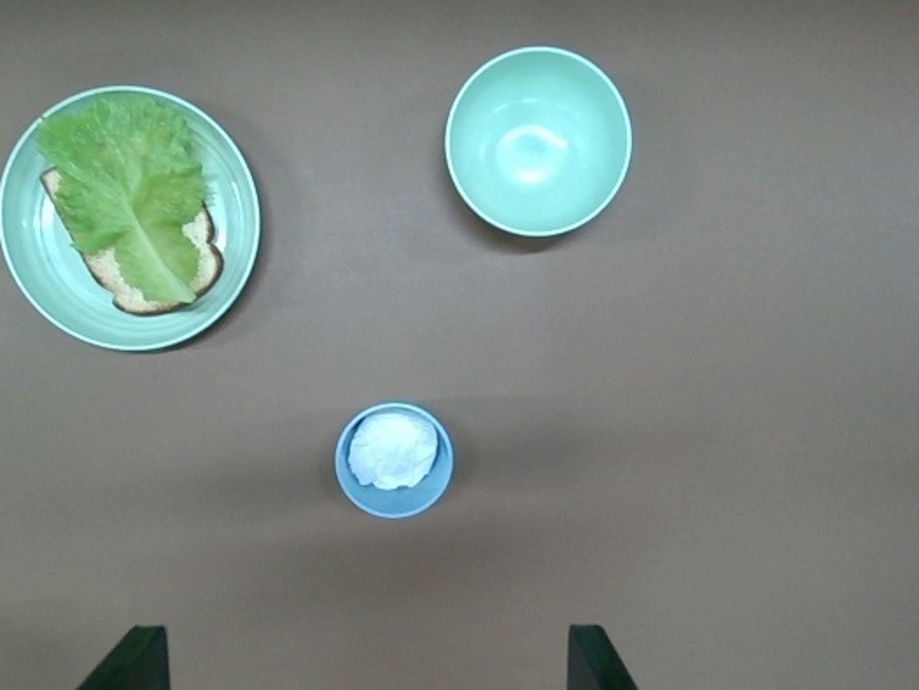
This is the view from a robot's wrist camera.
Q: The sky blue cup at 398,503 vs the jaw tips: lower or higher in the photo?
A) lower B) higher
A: B
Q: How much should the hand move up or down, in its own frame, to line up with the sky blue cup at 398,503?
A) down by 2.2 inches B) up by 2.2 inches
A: A
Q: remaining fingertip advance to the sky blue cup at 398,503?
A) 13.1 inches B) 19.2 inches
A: A
